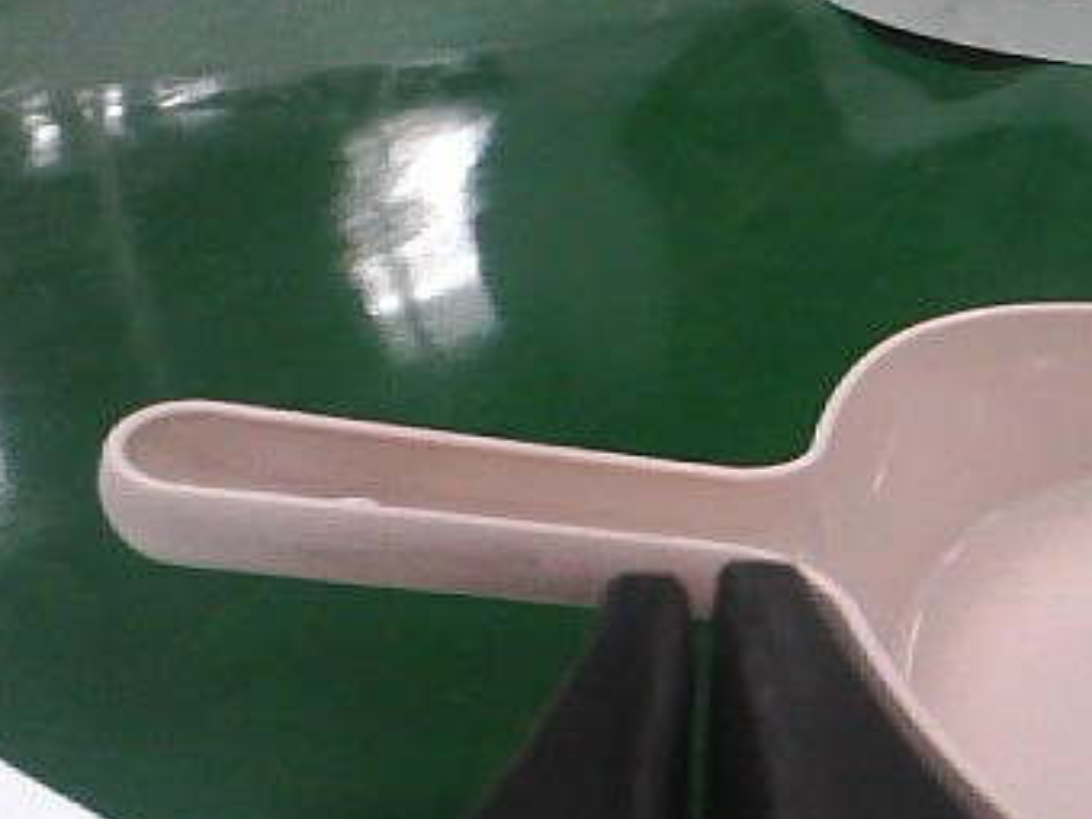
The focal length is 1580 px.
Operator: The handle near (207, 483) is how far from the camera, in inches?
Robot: The handle near (207, 483) sits about 11 inches away.
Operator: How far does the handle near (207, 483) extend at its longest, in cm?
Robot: I'd put the handle near (207, 483) at 12 centimeters.
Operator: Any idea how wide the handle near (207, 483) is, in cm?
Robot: Roughly 3 centimeters.
